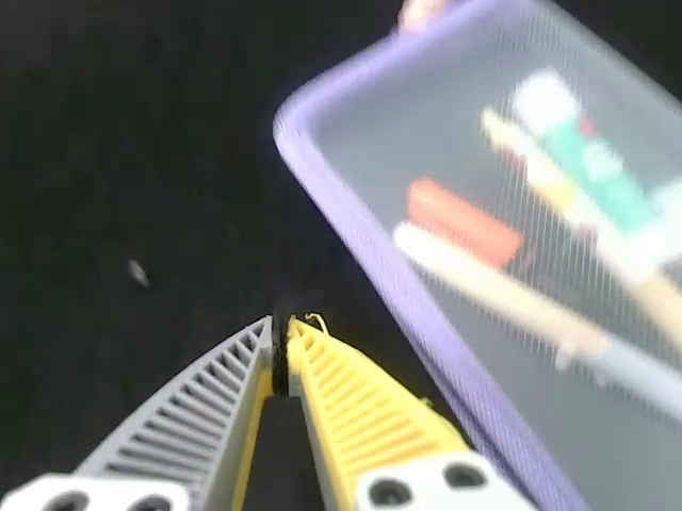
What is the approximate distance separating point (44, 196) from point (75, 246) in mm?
51

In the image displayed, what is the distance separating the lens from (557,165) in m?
0.237

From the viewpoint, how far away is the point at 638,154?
23.2cm

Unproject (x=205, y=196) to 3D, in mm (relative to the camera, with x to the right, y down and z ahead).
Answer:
(-75, -32, 266)

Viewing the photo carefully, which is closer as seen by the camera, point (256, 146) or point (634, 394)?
point (634, 394)

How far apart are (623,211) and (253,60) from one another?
23.8 centimetres

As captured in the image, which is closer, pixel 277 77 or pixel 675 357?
pixel 675 357

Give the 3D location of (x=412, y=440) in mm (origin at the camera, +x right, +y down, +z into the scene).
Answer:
(13, 34, 87)

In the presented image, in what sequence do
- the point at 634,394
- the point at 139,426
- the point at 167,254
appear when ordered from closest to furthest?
the point at 139,426 → the point at 634,394 → the point at 167,254

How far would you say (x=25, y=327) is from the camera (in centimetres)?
24.4

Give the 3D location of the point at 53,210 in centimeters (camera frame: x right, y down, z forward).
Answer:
(-16.7, -2.5, 28.1)

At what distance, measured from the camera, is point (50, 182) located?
29.4 centimetres

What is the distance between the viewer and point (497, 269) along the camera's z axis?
0.705ft

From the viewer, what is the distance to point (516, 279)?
211 millimetres

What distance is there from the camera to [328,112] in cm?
28.1

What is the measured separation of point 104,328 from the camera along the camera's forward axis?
23.4cm

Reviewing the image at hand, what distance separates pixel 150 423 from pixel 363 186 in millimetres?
179

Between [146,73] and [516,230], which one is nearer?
[516,230]

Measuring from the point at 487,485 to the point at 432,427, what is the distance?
1.7cm

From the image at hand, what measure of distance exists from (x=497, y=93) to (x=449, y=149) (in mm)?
47

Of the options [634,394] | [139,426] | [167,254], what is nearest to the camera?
[139,426]

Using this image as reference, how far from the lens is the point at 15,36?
392 mm

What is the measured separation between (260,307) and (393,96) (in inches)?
5.75
